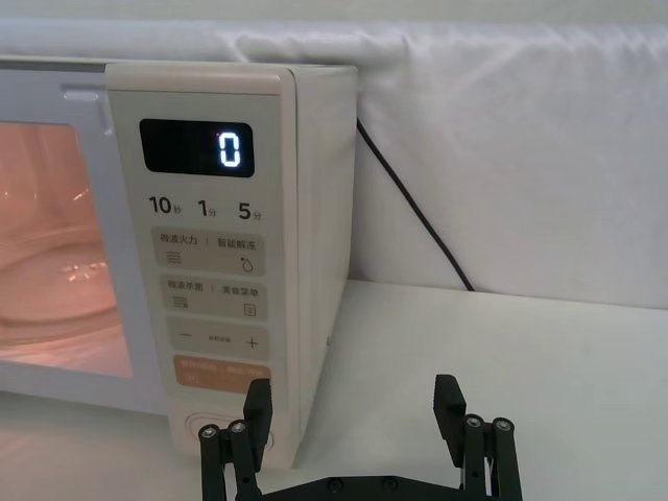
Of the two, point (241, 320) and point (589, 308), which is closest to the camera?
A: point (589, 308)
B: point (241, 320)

B: point (241, 320)

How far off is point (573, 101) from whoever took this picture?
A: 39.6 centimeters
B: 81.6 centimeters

A: 39.6 centimeters

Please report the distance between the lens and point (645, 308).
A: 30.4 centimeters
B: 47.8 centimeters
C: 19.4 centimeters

B: 47.8 centimeters

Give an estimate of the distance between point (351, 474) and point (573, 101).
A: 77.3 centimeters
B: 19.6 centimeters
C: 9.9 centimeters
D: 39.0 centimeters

D: 39.0 centimeters

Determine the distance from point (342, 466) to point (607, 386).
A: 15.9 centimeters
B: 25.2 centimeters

B: 25.2 centimeters

